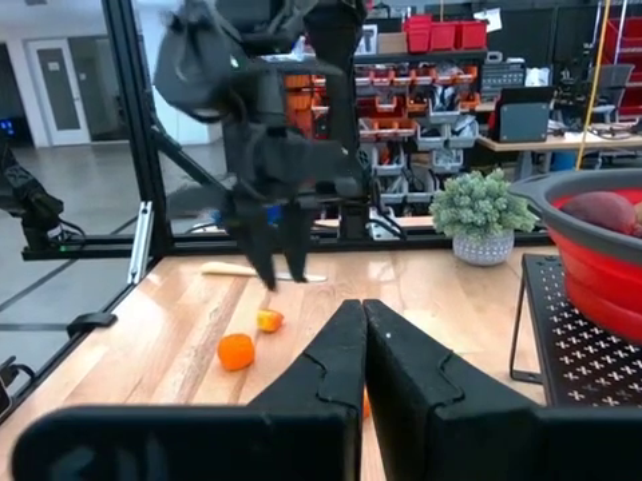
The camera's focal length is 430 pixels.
Tell me the distance between the camera and the spot at (444, 334).
52.8 cm

If I'm looking through this camera, how far away is the spot at (56, 286)?
266.4 cm

dist the spot at (282, 329) to the spot at (514, 31)?
481.0 cm

The spot at (514, 31) and the spot at (282, 329): which one is nearer to the camera?
the spot at (282, 329)

distance camera the spot at (591, 293)
27.1 cm

quick check: the spot at (90, 64) or the spot at (371, 370) closer to cam?
the spot at (371, 370)

